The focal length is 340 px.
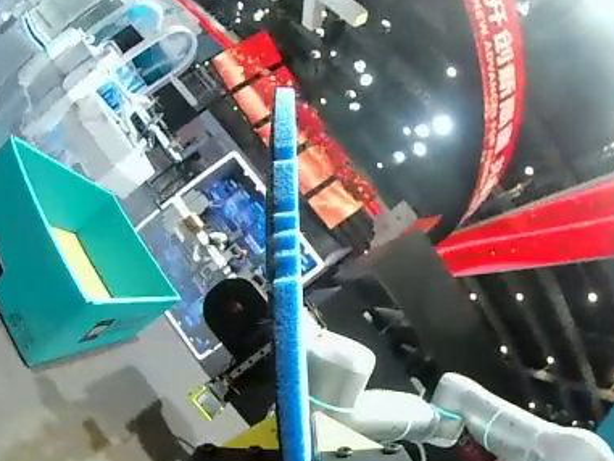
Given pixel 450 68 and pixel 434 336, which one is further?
pixel 450 68

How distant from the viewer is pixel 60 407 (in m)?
0.30

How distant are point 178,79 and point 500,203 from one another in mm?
6072

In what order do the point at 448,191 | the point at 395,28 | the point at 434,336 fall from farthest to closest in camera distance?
1. the point at 448,191
2. the point at 395,28
3. the point at 434,336

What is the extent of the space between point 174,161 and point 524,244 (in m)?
5.73

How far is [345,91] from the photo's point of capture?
600.3cm

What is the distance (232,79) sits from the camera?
594.8cm

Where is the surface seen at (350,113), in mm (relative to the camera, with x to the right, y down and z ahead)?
(790, -2220, 6142)

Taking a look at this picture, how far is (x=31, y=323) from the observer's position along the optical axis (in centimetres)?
30.4

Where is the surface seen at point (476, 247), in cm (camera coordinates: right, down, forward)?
(247.8, 17.4, 459.2)

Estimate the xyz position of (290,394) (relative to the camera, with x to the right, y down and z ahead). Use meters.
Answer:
(-0.004, 0.039, 0.075)

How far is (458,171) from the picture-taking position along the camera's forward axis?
4956mm

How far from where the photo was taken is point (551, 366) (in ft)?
15.37

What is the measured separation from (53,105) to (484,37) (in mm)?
5815

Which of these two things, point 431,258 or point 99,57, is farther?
point 99,57

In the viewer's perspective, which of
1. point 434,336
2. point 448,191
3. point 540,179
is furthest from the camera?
point 448,191

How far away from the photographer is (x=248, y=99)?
5.96 metres

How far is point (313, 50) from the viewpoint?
5.85 m

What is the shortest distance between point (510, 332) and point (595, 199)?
3427 millimetres

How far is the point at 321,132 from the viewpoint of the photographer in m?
6.30

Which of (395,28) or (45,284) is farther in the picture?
(395,28)

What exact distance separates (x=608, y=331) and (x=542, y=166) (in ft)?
8.78

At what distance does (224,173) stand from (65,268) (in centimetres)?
594.2
